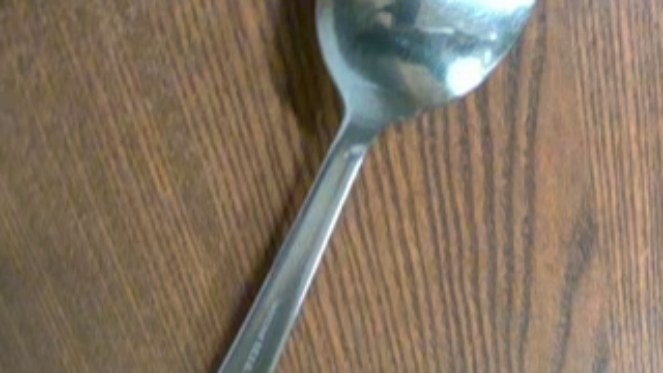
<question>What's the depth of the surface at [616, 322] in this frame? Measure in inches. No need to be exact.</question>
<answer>7 inches</answer>
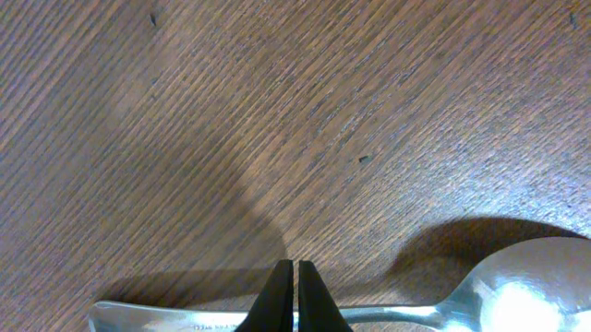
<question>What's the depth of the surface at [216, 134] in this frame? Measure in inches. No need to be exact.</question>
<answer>4 inches</answer>
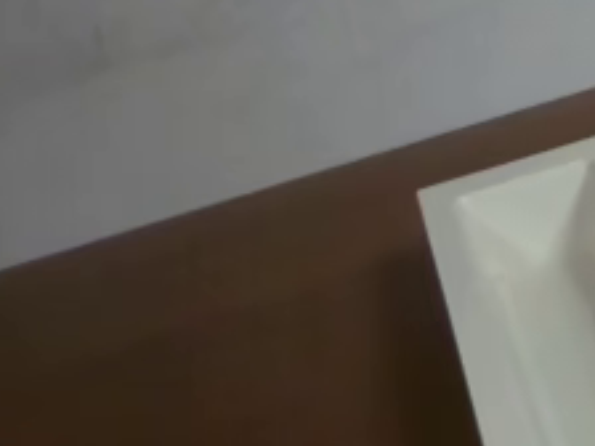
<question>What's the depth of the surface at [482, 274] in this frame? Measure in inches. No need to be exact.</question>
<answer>15 inches</answer>
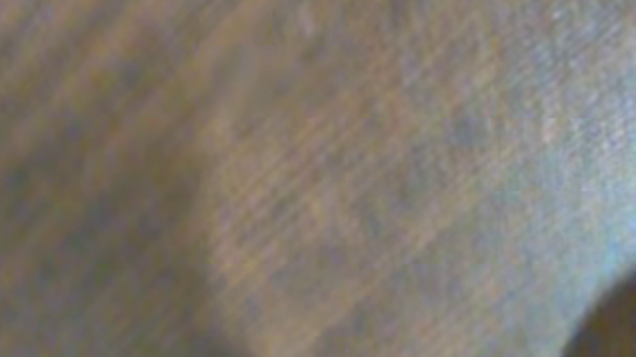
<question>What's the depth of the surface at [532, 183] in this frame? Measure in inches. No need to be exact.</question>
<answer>3 inches</answer>
